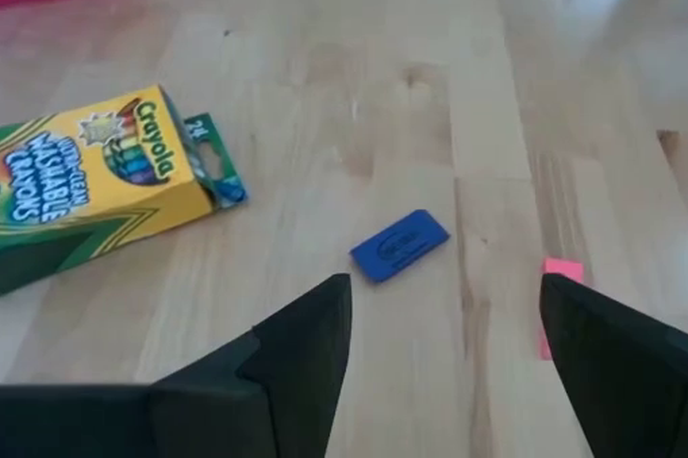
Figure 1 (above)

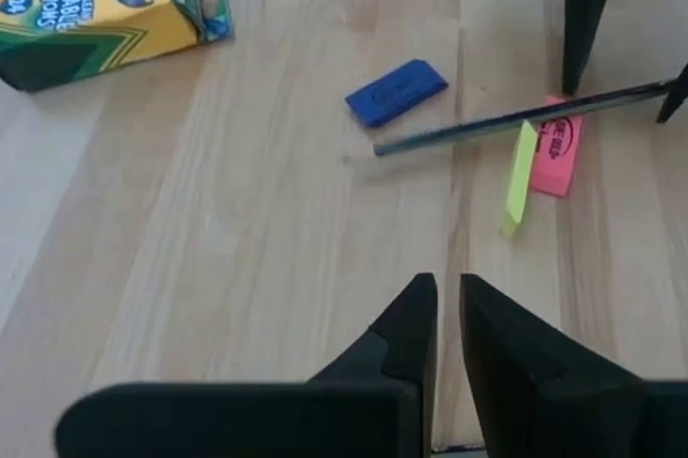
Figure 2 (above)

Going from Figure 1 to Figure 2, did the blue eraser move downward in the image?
no
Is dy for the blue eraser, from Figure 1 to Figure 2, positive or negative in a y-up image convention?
positive
